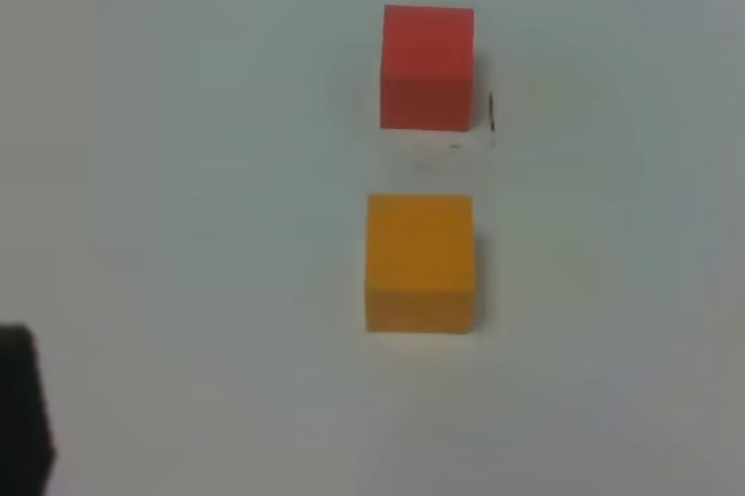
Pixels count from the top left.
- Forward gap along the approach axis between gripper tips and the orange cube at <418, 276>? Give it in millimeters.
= 203
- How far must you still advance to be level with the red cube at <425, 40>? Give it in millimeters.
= 300
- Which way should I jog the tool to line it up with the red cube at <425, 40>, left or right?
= right
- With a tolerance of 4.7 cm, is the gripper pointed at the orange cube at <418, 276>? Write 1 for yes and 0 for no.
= 0
